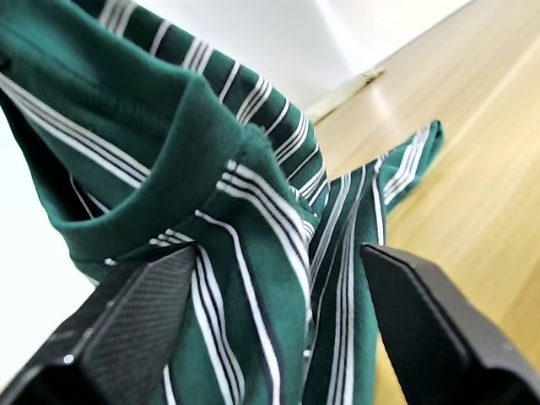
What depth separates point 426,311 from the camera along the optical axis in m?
0.061

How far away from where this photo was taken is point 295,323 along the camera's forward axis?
0.087 m

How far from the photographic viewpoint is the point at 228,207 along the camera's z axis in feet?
0.295

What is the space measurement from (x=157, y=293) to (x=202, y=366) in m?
0.034

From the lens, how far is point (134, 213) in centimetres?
8.3

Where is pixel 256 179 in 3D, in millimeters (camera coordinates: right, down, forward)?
(-6, -14, 87)

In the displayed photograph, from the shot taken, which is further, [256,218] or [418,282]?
[256,218]

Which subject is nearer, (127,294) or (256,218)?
(127,294)

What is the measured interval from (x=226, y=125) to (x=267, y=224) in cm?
3.6

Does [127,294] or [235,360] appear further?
[235,360]

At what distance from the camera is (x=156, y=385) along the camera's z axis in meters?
0.074

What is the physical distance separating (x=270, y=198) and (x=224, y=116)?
0.030m

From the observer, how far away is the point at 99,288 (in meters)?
0.063

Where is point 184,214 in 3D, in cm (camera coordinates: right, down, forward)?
(-3.1, -0.2, 8.8)

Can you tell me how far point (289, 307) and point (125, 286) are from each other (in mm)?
51

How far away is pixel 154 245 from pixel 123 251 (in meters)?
0.011

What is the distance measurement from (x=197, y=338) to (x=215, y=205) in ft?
0.155

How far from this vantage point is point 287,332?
86mm

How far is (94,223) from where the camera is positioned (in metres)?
0.082

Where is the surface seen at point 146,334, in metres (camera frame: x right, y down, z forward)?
(-0.033, 0.030, 0.067)

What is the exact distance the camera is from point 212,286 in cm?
9.4
